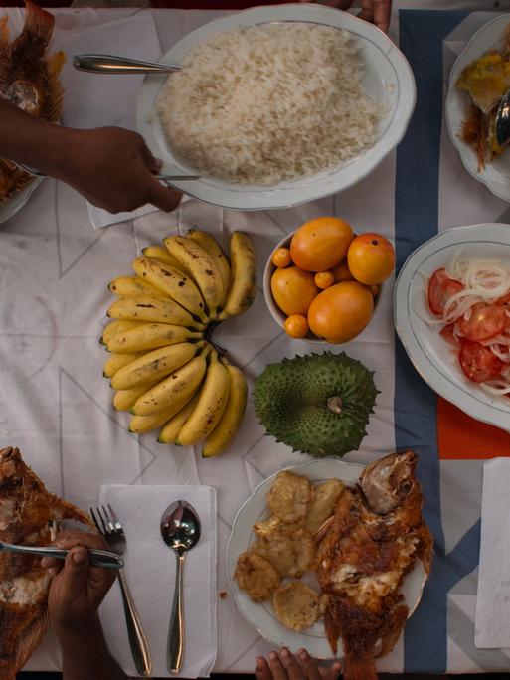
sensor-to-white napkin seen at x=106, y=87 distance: 116.3 cm.
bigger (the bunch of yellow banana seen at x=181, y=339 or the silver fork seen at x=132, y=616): The bunch of yellow banana.
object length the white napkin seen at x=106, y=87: 24.2 cm.
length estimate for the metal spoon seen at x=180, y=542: 20.0 cm.
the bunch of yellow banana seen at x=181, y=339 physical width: 16.2 cm.
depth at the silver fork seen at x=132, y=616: 112.5 cm.
